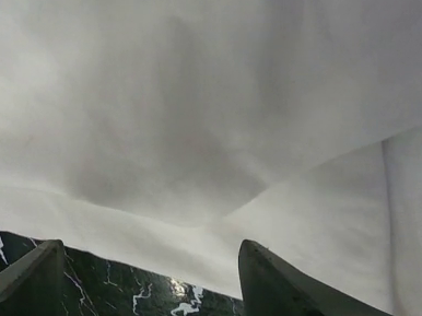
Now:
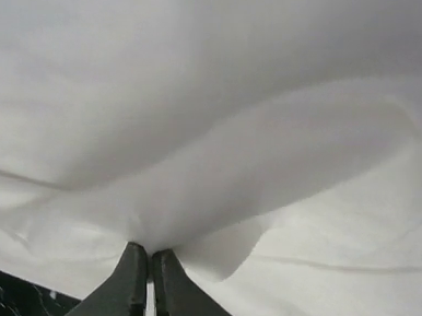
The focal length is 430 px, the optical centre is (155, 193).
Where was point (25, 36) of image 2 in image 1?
out of view
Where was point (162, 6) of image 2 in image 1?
out of view
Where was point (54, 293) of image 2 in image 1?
out of view
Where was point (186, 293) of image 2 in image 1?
on the gripper
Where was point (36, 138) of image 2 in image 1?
out of view
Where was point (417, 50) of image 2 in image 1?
out of view
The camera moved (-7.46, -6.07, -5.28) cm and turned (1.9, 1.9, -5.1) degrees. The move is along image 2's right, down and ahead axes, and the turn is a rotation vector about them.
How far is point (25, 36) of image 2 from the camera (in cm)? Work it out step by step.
In image 1: out of view, so can't triangulate
Estimated depth ≈ 21.1 cm
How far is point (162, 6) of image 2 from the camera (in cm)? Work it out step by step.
In image 1: out of view, so can't triangulate
Estimated depth ≈ 17.3 cm
